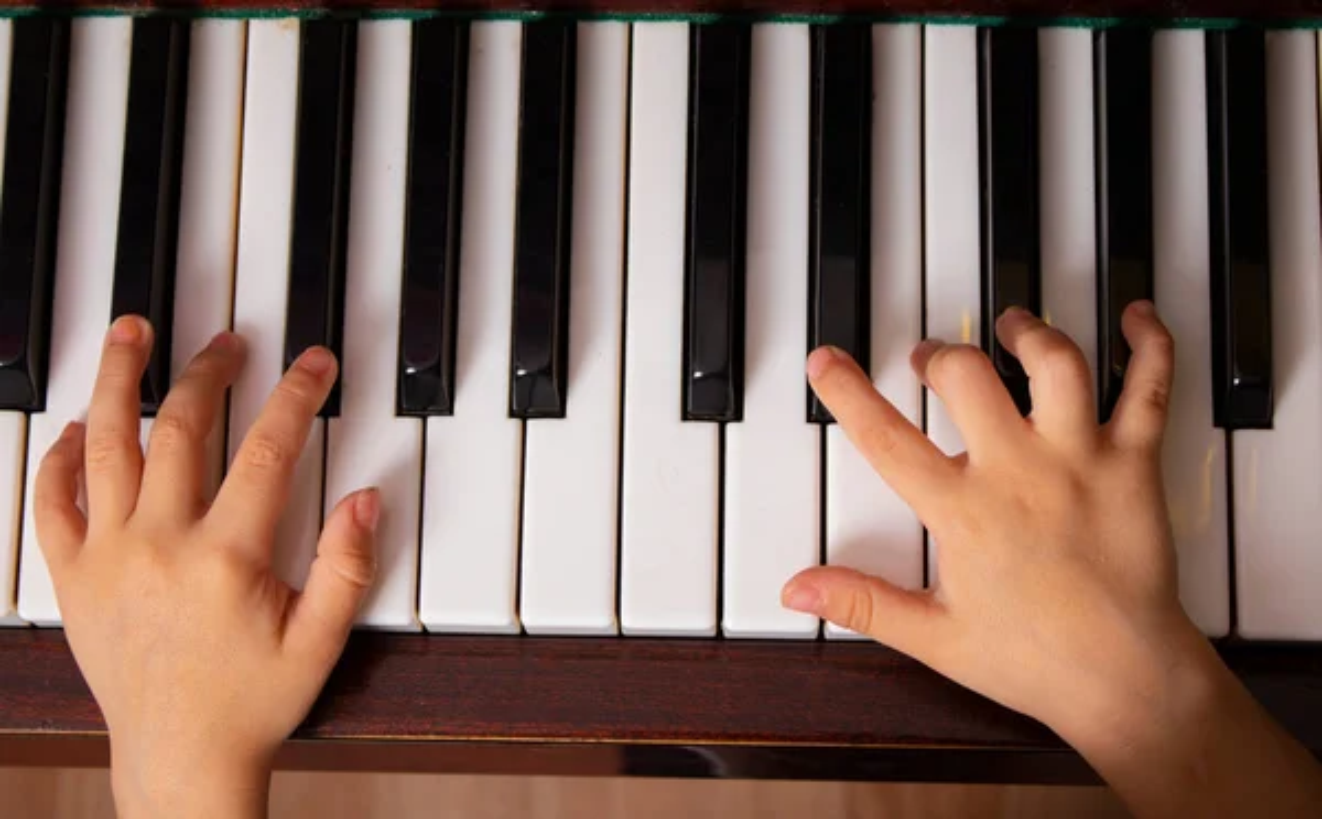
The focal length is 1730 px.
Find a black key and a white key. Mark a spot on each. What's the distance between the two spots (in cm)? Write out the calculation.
Black key: at (840, 192), depth ≈ 41.3 cm
White key: at (591, 366), depth ≈ 41.3 cm
Offset in the image plane ≈ 7.3 cm
Depth offset = 41.3 − 41.3 = 0.0 cm
Total distance = √(offset in the image plane² + depth offset²) = √(7.3² + 0.0²) = 7.3 cm
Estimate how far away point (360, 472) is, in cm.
41.2
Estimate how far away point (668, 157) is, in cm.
41.9
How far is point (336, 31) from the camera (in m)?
0.420
